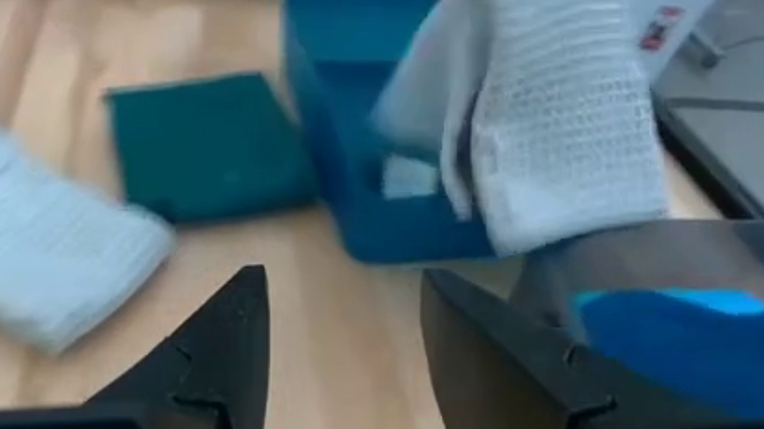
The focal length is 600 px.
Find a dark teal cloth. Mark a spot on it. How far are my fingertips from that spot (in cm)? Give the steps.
Where the fingertips would meet: at (355, 291), depth: about 10.9 cm
Dark teal cloth: at (213, 159), depth: about 39.7 cm
Ahead = object depth - fingertip depth = 39.7 - 10.9 = 28.8 cm
Right of the fingertips: about -6.6 cm
Down from the fingertips: about -3.8 cm
Total distance = sqrt(ahead^2 + right^2 + down^2) = sqrt(28.8^2 + (-6.6)^2 + (-3.8)^2) = 29.8 cm
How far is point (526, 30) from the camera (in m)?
0.29
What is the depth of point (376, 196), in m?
0.34
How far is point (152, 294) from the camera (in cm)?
34.2
